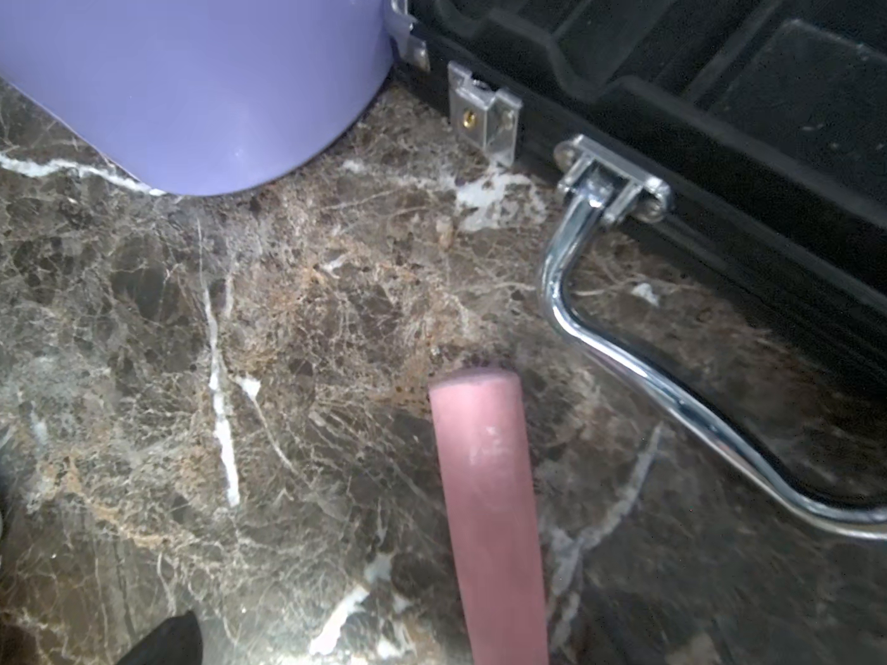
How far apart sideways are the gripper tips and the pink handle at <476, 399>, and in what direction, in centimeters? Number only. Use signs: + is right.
2.3

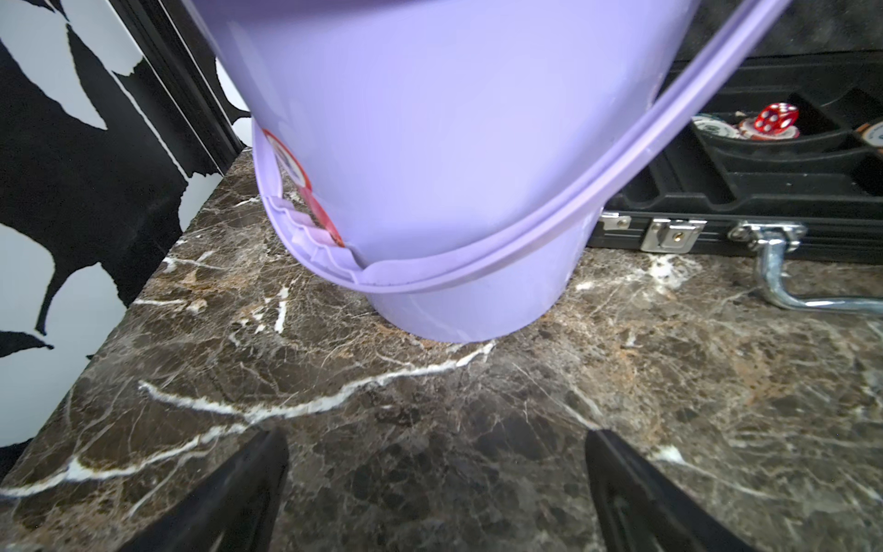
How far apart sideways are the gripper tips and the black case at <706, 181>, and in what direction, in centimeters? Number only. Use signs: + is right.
19.9

